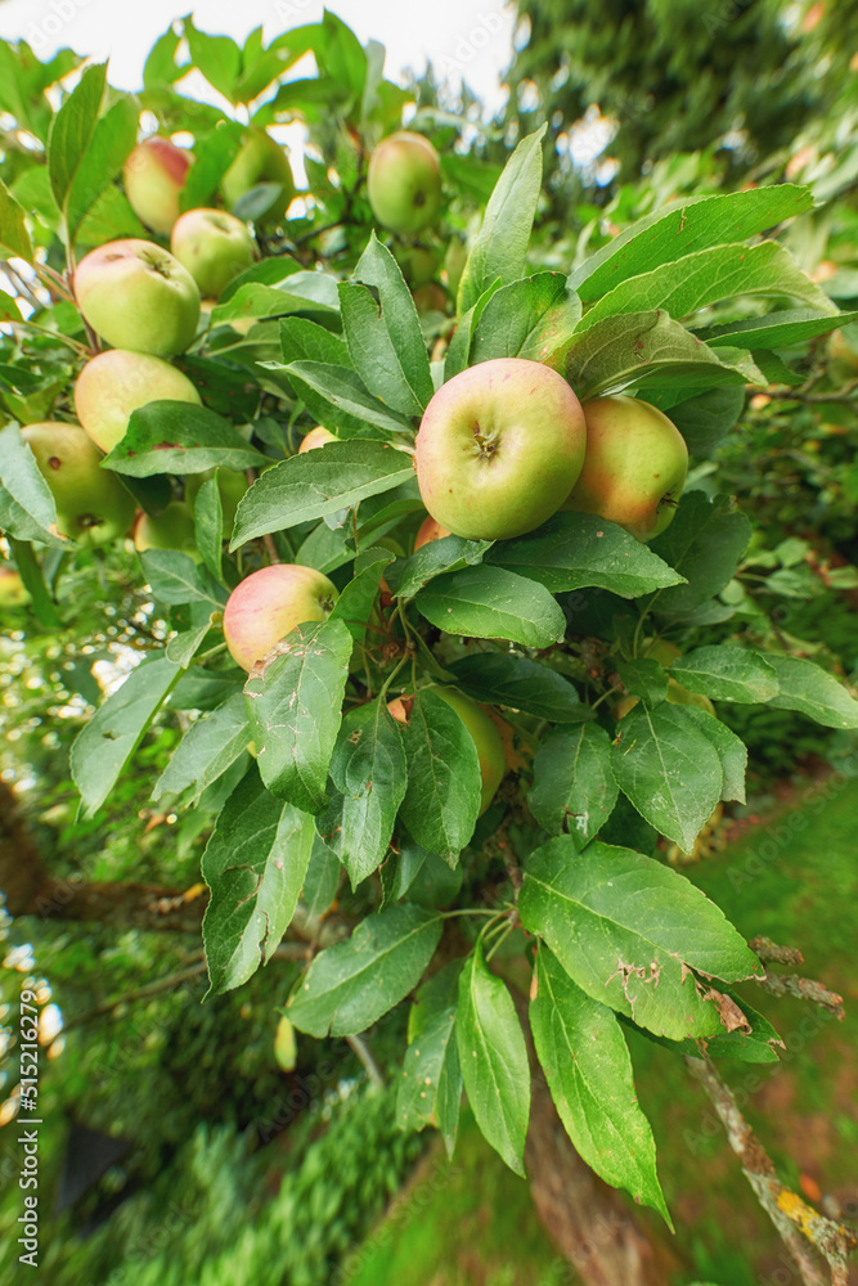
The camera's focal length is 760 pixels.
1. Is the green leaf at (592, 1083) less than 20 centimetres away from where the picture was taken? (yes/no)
No
